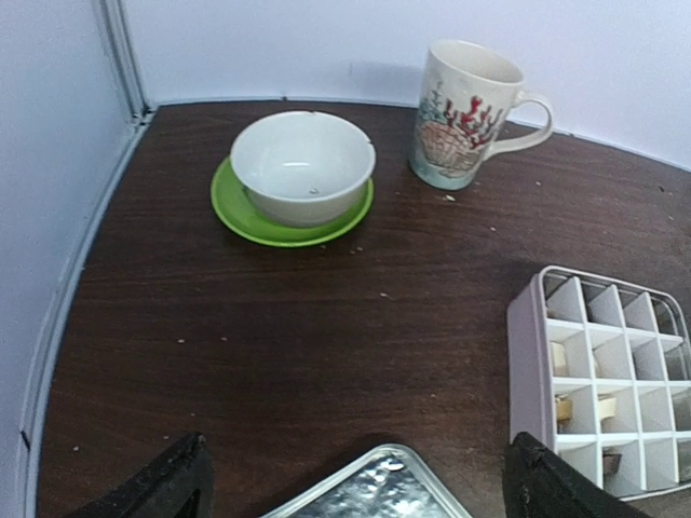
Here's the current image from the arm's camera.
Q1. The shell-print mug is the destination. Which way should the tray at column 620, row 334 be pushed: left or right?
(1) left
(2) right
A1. 1

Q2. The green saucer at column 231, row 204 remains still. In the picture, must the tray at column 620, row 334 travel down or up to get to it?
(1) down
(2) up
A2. 2

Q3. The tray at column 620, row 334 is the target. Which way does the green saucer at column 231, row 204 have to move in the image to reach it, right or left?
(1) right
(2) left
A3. 1

